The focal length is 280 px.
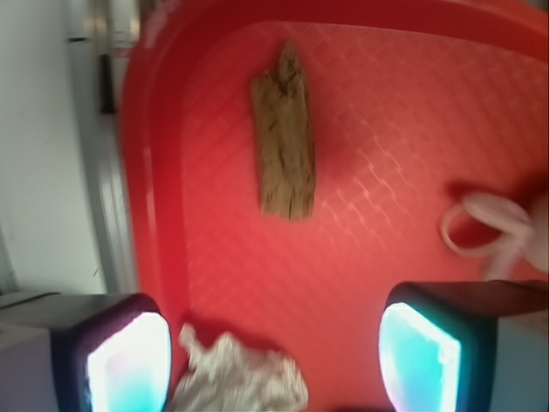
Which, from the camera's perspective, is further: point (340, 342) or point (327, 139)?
point (340, 342)

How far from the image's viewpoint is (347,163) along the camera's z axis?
0.125 meters

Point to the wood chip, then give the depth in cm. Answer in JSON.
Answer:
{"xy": [284, 136], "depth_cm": 11.2}

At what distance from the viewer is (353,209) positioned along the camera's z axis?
0.432 feet

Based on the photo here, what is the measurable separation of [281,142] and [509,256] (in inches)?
4.59

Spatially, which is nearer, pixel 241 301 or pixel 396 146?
pixel 396 146

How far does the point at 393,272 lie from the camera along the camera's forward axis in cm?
14.3

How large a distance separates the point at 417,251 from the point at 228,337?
10.6 cm

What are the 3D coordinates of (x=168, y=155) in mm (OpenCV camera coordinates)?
(-40, -23, 121)

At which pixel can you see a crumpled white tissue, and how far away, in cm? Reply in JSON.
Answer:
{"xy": [241, 378], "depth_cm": 14.1}

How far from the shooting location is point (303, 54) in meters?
0.111

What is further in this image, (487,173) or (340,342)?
(340,342)

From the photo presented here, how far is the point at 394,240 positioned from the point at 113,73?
14.7 centimetres

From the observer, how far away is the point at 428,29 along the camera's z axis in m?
0.105

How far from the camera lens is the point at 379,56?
0.111 metres

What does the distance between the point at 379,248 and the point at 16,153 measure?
18.6 centimetres

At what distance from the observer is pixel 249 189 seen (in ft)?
0.423

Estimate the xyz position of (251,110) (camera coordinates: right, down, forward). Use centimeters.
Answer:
(-0.4, -4.2, 11.8)

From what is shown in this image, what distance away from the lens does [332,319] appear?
0.506 ft
